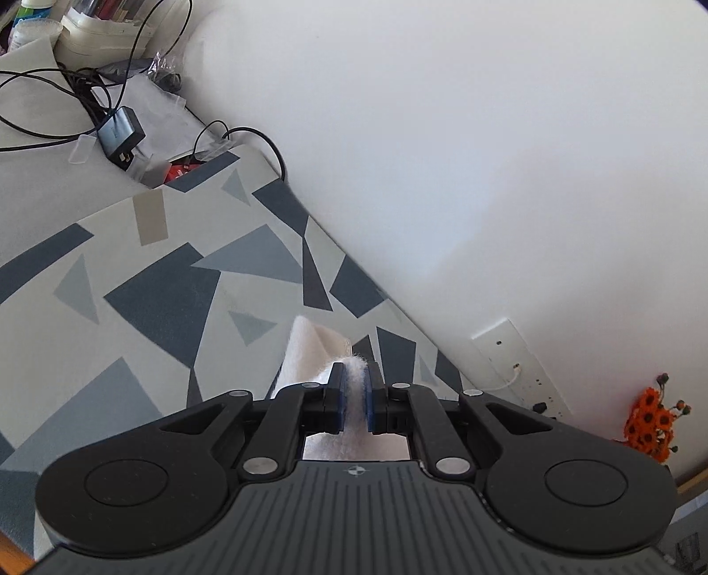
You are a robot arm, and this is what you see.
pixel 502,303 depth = 58.5 centimetres
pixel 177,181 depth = 37.5 centimetres
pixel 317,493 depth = 5.3 centimetres
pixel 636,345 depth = 56.9 centimetres
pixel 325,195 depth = 53.8 centimetres
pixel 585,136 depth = 38.2 centimetres
